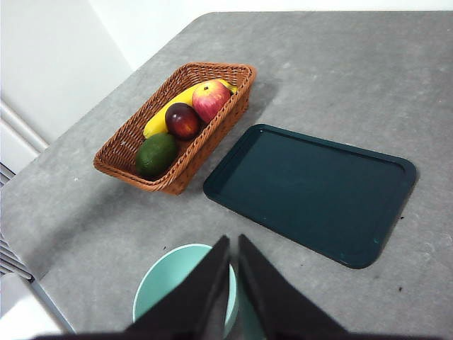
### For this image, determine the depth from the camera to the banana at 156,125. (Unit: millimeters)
~578 mm

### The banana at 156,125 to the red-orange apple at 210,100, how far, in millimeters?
~115 mm

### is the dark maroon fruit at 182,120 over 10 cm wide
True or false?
False

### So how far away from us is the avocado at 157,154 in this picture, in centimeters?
~51.6 cm

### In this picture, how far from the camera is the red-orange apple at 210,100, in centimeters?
~53.8 cm

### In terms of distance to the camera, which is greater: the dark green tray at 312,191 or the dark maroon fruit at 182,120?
The dark maroon fruit

